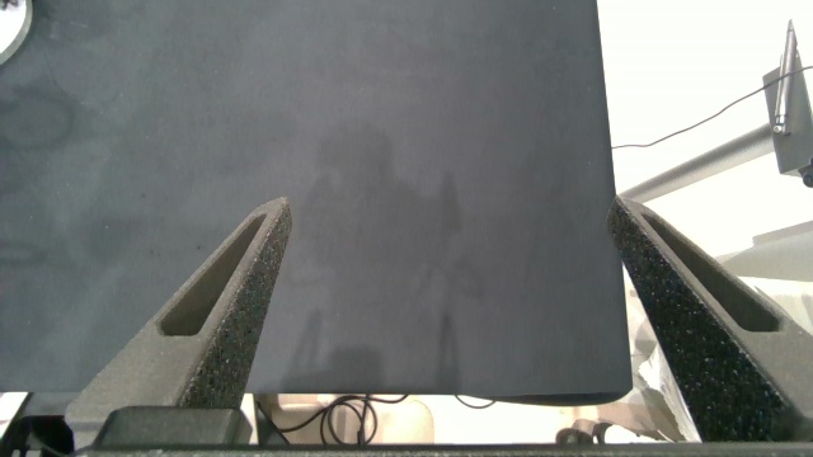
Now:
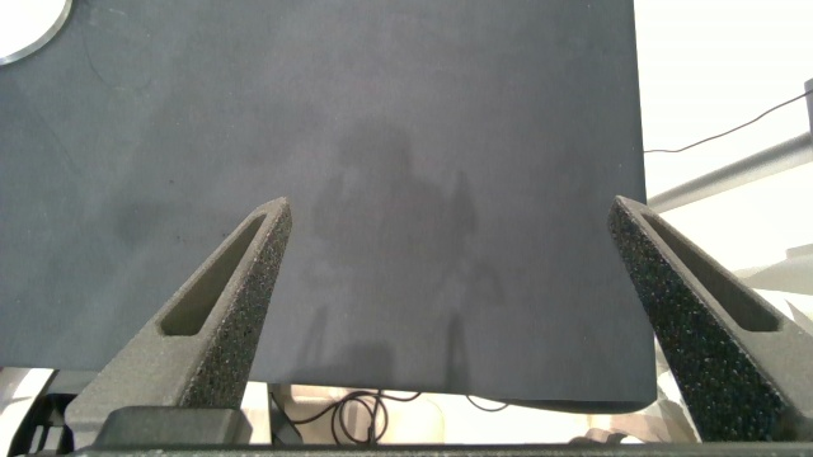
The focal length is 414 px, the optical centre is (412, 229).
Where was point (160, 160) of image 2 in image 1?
[131, 174]
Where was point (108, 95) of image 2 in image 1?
[73, 110]
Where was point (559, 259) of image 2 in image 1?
[535, 256]
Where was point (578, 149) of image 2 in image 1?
[549, 148]
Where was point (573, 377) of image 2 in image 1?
[553, 372]
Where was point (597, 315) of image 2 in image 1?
[574, 309]
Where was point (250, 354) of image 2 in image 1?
on the gripper
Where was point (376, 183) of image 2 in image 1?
[351, 189]
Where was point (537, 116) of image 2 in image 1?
[508, 117]
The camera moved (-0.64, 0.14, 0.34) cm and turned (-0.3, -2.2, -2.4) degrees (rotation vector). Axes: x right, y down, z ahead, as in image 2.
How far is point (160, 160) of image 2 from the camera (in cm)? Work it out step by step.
In image 1: (131, 174)
Lens distortion: small
Corrected for the turn = (131, 174) rotated by (0.3, 2.2, 2.4) degrees = (156, 162)
Disparity in x = 156 - 160 = -4 px, too small to triangulate
Depth ≈ 32.0 cm
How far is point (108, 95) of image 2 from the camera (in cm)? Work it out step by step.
In image 1: (73, 110)
Lens distortion: small
Corrected for the turn = (73, 110) rotated by (0.3, 2.2, 2.4) degrees = (103, 98)
Disparity in x = 103 - 108 = -5 px, too small to triangulate
Depth ≈ 32.5 cm
